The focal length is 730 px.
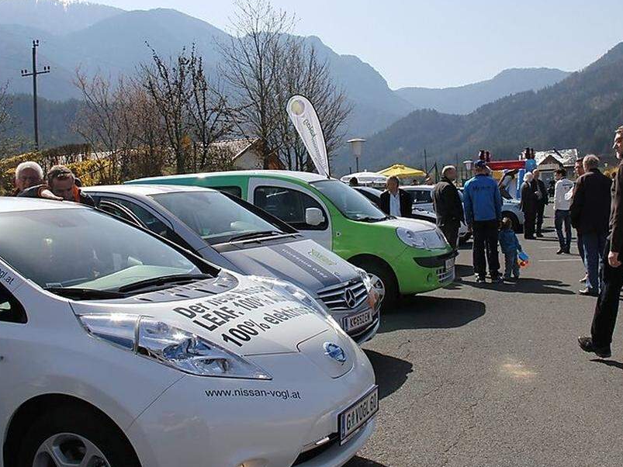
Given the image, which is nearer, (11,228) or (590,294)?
(11,228)

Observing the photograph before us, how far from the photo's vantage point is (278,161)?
28182mm

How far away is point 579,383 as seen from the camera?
5.61m

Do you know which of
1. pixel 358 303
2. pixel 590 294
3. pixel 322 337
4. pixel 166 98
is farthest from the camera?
pixel 166 98

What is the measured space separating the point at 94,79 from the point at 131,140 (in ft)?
16.7

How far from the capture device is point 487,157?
26941 mm

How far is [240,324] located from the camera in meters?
3.49

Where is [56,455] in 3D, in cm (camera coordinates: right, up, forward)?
(-111, -96, 320)

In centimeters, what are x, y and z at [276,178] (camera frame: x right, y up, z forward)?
(-42, 67, 896)

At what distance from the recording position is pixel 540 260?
48.0 ft

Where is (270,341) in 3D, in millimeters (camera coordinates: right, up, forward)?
(-192, -508, 3440)

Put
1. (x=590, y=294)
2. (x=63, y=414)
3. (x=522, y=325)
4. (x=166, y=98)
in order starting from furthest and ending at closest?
(x=166, y=98) > (x=590, y=294) > (x=522, y=325) > (x=63, y=414)

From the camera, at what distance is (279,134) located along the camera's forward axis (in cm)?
2905

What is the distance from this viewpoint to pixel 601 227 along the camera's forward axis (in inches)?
370

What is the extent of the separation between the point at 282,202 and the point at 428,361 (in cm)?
320

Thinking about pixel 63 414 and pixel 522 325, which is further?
pixel 522 325

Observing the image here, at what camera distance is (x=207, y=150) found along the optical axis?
21125 mm

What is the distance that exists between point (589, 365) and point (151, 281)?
157 inches

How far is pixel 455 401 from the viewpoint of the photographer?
5224 mm

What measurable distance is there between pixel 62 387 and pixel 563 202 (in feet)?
44.4

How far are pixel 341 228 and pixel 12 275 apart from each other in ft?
18.6

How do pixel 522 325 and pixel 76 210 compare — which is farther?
pixel 522 325

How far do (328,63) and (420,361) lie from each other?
3059cm
